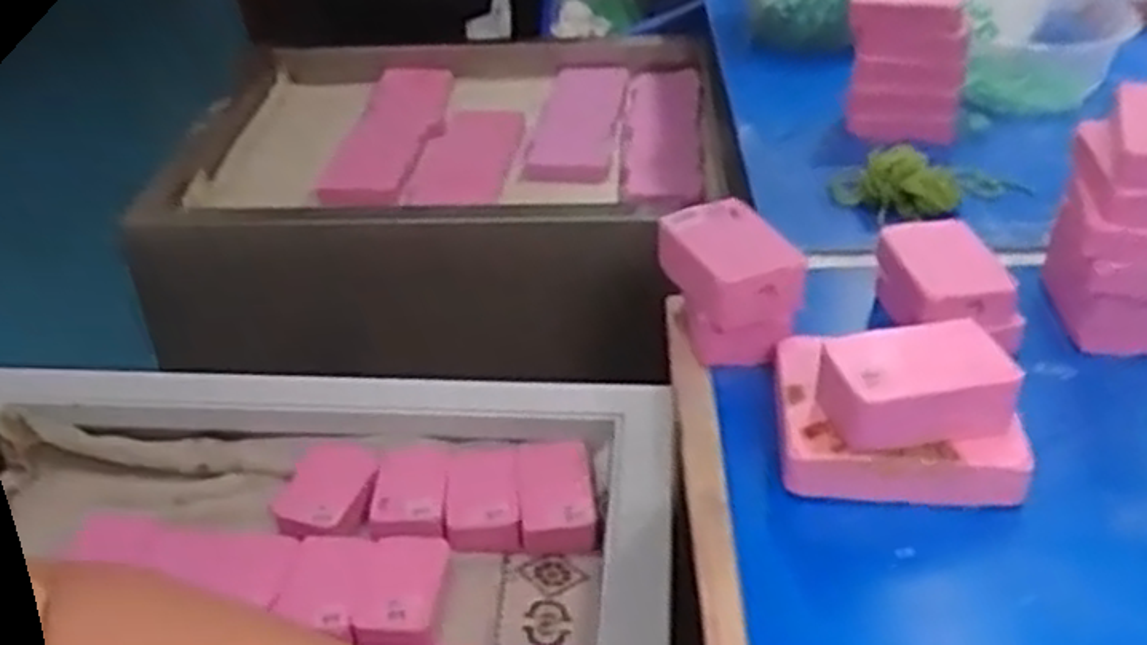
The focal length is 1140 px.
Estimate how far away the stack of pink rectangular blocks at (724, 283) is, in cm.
55.7
